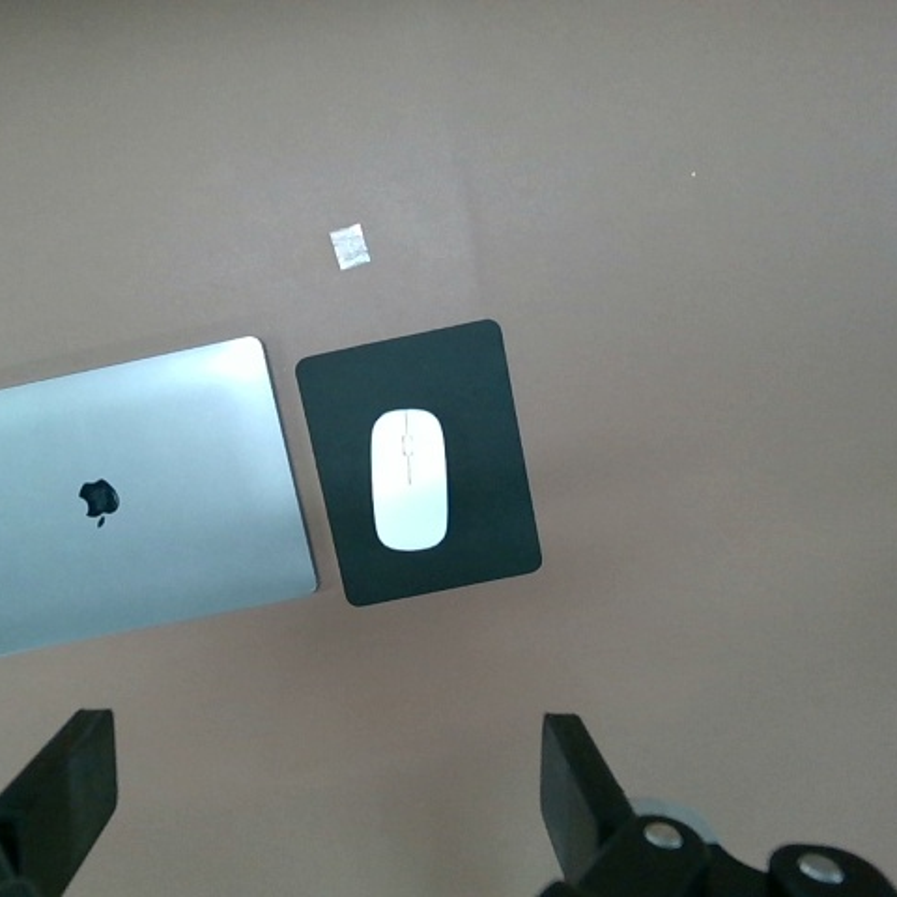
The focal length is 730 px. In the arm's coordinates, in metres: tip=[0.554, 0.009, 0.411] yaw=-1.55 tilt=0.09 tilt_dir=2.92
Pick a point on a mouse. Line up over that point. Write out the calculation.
Mouse: at (412, 483)
Going straight down, the gripper lands at: (374, 443)
Error right in the image ≈ 0.029 m
Error up in the image ≈ -0.031 m
Image right, in the arm's axes = (cos(yaw), sin(yaw)) = (cos(-1.55), sin(-1.55)) = (0.021, -1.000)
Image up, in the arm's axes = (-sin(yaw), cos(yaw)) = (1.000, 0.021)
Move = error right × image right + error up × image up = 0.029 × (0.021, -1.000) + (-0.031) × (1.000, 0.021) = (-0.030, -0.030) m
Target = tip + move = (0.554, 0.009) + (-0.030, -0.030) = (0.524, -0.021) m
Length of the move = √((-0.030)² + (-0.030)²) = 0.042 m
Lined up before moving (within 0.02 m)? 0.042 ≥ 0.02, so no
